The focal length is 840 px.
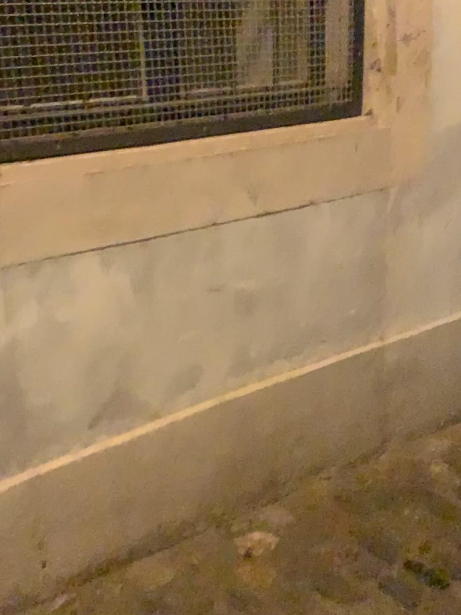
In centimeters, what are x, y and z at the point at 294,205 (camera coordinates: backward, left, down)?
(-203, -15, -25)

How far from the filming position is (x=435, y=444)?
2.57 metres

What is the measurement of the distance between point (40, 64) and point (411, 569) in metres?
1.39

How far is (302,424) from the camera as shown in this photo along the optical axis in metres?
2.20

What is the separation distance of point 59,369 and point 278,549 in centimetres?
72

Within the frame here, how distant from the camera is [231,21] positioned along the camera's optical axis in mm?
1920

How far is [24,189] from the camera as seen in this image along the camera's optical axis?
5.16 feet

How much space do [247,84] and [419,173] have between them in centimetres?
60

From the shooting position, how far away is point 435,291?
8.13 feet

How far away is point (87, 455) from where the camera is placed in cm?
179

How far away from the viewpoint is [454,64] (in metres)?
2.30

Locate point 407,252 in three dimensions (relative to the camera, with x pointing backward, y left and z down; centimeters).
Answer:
(-235, -50, -15)

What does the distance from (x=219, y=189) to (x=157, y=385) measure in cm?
46

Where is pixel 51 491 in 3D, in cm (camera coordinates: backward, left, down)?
(-175, 38, 39)

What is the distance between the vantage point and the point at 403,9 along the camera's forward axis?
7.04 feet

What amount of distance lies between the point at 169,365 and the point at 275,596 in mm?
566

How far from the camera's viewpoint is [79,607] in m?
1.78
